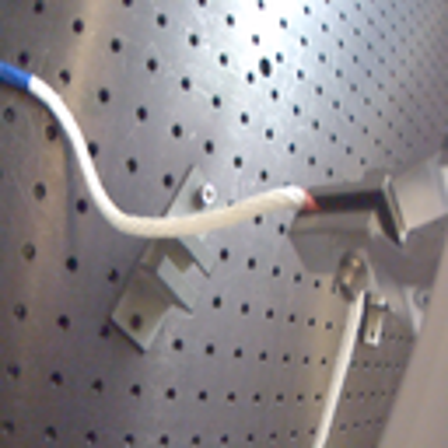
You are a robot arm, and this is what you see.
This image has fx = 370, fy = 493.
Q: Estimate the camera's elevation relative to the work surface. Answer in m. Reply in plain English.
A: The camera is 0.200m above the work surface.
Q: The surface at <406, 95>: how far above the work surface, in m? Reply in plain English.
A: The surface at <406, 95> is 0.000m above the work surface.
